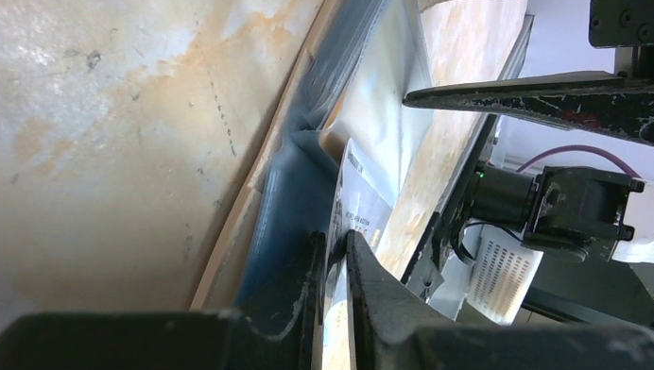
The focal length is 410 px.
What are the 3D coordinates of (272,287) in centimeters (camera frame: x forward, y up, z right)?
(9.3, -2.3, -1.2)

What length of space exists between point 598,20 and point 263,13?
0.135 m

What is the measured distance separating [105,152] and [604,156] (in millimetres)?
762

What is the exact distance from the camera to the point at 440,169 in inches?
13.34

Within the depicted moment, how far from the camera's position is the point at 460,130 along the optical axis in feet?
1.183

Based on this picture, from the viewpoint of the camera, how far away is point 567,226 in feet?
1.194

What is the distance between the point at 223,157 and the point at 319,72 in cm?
3.9

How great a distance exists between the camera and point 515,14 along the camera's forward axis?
453 mm

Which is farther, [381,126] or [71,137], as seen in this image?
[381,126]

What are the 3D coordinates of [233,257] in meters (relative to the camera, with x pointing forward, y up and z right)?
(0.113, -0.020, -0.026)

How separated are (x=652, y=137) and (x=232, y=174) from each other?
0.382 ft

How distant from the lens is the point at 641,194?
35.4cm

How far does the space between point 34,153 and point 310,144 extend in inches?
2.76

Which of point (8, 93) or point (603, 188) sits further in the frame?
point (603, 188)

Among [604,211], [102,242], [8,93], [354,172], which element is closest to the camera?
[8,93]

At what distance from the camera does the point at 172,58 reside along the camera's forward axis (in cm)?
8.2

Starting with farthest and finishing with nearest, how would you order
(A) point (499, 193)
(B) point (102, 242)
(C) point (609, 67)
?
(C) point (609, 67) > (A) point (499, 193) > (B) point (102, 242)

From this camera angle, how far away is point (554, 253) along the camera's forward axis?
1.286 feet

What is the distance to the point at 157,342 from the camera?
0.116 feet

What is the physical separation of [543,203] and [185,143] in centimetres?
38.6

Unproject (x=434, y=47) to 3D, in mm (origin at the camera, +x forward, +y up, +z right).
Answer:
(227, 77, 60)

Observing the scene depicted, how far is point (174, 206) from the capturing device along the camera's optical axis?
9.4 cm

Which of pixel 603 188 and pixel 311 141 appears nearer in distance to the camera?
pixel 311 141
